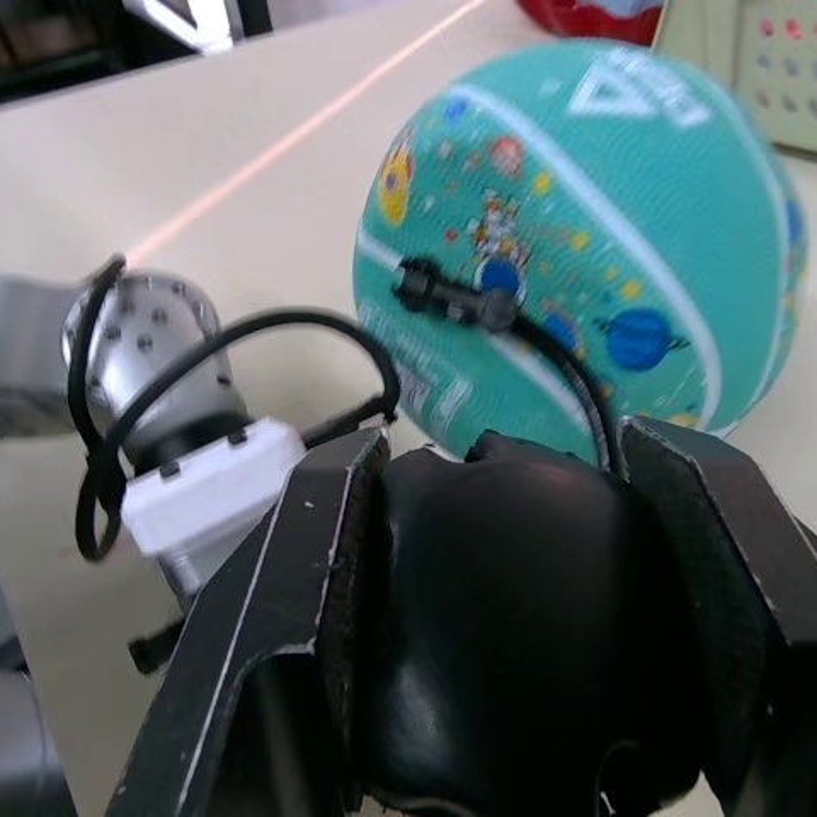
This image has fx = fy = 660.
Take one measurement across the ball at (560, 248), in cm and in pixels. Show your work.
Real size ≈ 15.9 cm
Opposite edges: (359, 238), (804, 261)
Size in pixels = √((804 − 359)² + (261 − 238)²) = 446 px
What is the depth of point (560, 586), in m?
0.070
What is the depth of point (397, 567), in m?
0.072
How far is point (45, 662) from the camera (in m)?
0.256
